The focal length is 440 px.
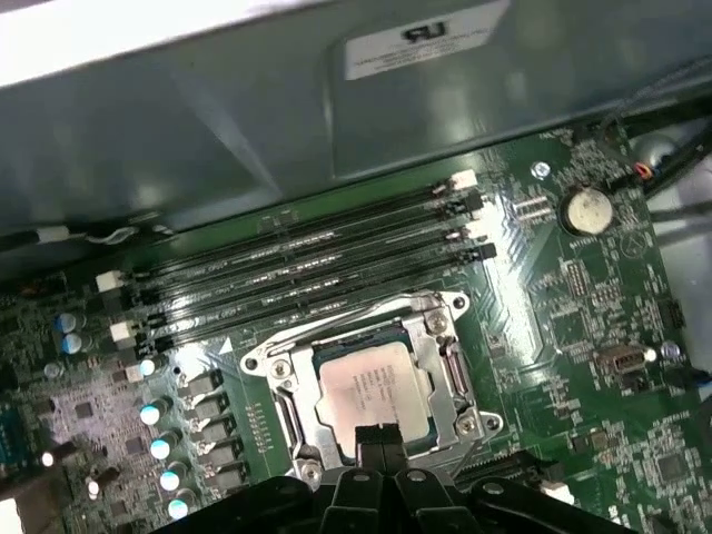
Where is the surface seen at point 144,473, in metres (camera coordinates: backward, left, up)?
(-0.189, 0.091, -0.087)

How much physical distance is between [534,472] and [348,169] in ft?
0.479

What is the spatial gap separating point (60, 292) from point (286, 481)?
143mm

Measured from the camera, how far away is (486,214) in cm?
19.5

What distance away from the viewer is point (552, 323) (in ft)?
0.645

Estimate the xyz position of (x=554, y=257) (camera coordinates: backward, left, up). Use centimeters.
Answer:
(-19.7, -9.0, 0.6)

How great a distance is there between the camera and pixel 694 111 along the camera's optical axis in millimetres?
215

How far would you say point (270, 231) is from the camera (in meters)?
0.190

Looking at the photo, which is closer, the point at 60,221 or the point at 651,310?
the point at 60,221

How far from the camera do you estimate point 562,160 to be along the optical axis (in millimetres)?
197

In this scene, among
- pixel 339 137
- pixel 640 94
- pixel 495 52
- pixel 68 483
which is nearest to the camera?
pixel 495 52

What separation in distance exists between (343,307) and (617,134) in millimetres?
147

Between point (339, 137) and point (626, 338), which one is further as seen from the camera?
point (626, 338)

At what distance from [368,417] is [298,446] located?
3.2cm

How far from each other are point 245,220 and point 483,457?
0.483 feet

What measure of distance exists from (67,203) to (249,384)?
0.103m

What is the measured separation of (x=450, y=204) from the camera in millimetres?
186

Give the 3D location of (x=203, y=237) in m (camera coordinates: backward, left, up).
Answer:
(-0.189, 0.065, 0.015)

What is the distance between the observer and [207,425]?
18.6 cm

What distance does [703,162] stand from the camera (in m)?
0.216

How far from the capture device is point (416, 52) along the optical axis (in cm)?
8.7

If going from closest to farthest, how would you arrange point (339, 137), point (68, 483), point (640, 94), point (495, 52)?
point (495, 52) → point (339, 137) → point (640, 94) → point (68, 483)
